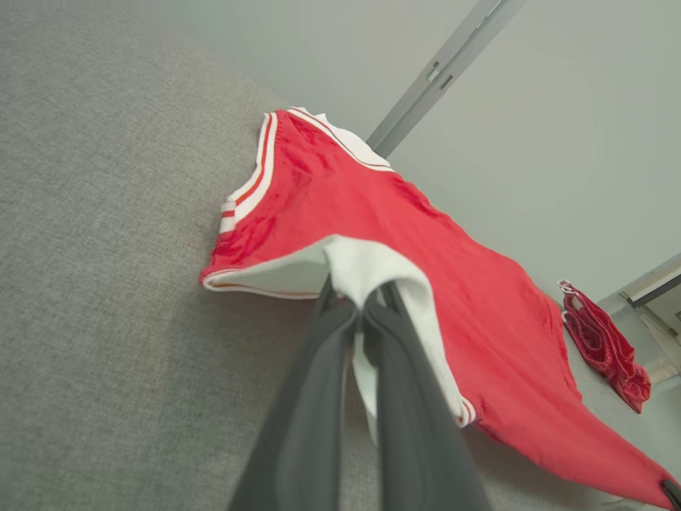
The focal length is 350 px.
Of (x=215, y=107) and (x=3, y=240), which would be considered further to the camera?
(x=215, y=107)

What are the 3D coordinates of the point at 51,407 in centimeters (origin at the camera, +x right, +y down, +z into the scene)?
(-10.3, 5.4, 12.3)

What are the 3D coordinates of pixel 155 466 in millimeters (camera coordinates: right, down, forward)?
(-70, 80, 133)

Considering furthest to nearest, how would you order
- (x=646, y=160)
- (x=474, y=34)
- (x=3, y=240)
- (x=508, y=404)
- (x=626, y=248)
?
1. (x=626, y=248)
2. (x=646, y=160)
3. (x=474, y=34)
4. (x=508, y=404)
5. (x=3, y=240)

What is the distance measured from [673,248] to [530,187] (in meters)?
0.513

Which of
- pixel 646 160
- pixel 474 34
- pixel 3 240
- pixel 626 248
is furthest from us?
pixel 626 248

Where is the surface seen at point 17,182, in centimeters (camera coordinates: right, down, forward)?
(-14.7, -3.3, 15.4)

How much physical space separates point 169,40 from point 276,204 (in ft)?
0.707

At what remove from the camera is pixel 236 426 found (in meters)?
0.157

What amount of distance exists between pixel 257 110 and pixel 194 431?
0.927 feet

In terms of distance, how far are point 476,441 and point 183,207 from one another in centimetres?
24.7

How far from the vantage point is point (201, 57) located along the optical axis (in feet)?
1.096

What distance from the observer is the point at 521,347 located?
314 mm

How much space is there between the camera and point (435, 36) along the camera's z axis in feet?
2.022

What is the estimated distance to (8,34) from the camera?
0.200m

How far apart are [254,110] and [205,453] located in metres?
0.287

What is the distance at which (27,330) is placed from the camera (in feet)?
0.423

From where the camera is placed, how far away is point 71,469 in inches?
4.66

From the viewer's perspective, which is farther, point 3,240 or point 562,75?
point 562,75

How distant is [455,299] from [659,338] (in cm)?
411.9

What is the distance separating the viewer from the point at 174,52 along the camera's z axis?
1.005 ft

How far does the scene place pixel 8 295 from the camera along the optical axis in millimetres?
131

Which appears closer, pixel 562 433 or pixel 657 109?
pixel 562 433
